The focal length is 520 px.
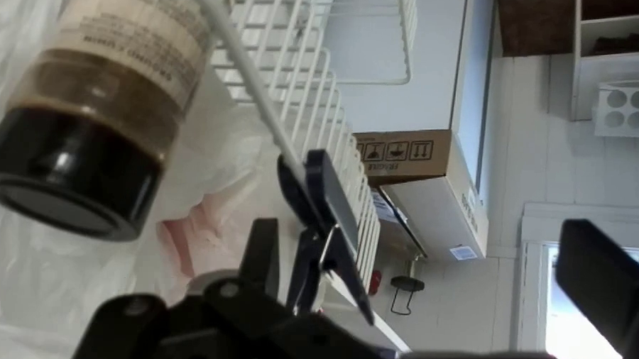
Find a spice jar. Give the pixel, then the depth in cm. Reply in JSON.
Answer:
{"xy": [99, 85], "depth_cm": 13.9}

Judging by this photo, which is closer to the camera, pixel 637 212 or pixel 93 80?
pixel 93 80

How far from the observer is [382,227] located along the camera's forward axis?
1.306 meters

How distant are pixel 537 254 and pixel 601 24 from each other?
720 millimetres

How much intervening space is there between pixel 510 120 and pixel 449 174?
85.3 cm

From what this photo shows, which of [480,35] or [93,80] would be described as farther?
[480,35]

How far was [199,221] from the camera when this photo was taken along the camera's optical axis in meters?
0.269

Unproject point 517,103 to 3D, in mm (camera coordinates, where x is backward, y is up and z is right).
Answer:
(-1807, 266, 688)

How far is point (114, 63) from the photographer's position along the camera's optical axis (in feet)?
0.466

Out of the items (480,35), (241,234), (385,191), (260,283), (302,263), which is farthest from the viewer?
(480,35)

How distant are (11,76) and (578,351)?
5.072ft

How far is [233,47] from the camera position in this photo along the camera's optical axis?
125mm

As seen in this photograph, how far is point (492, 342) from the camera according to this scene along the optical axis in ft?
4.614

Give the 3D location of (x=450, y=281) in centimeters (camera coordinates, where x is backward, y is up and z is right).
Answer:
(-152.9, -29.9, 38.4)

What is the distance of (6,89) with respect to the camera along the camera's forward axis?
0.152 metres

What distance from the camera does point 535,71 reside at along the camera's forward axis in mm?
1855

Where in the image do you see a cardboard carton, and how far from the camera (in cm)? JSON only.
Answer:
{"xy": [461, 212], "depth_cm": 113.9}

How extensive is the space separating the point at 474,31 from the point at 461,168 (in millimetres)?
383

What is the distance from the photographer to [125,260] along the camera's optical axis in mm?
200
